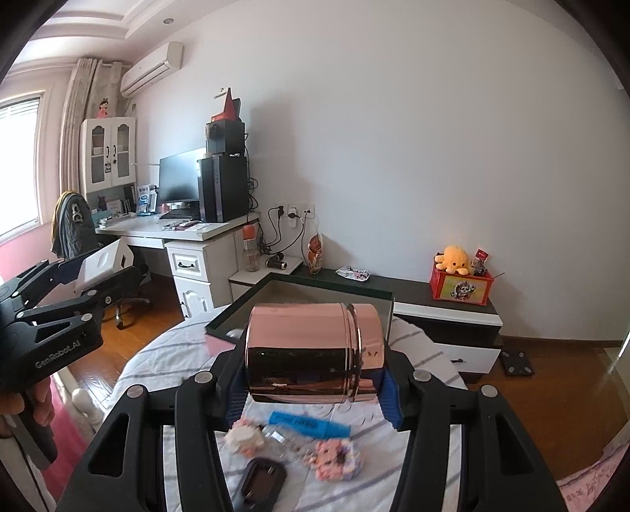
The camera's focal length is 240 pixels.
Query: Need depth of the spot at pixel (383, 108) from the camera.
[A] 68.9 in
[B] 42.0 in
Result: [B]
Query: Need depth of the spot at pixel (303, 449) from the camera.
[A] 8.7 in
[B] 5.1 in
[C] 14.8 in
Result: [A]
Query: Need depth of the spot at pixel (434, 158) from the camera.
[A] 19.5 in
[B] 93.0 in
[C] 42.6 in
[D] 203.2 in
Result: [C]
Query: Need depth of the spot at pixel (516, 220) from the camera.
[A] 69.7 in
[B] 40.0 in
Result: [B]
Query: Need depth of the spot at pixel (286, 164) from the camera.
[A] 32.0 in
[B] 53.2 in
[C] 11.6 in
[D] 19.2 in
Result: [B]
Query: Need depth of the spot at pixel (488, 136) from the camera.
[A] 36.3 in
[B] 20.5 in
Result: [A]
